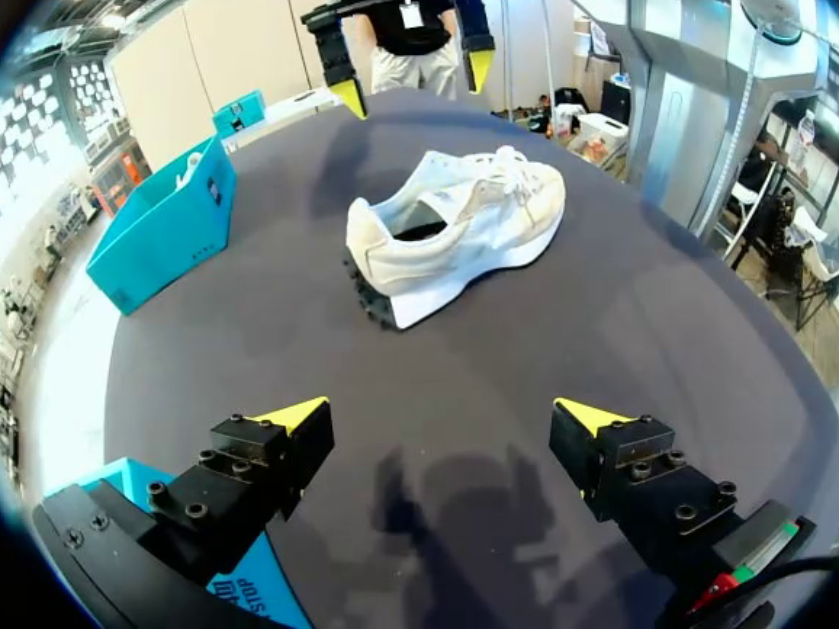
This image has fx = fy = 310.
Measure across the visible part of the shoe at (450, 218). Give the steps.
Physical span ≈ 13.0 cm
Endpoints: (421, 163), (480, 274)
Span in pixels = √((480 − 421)² + (274 − 163)²) = 126 px
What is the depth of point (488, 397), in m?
0.25
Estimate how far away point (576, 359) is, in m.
0.26
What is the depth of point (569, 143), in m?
2.19
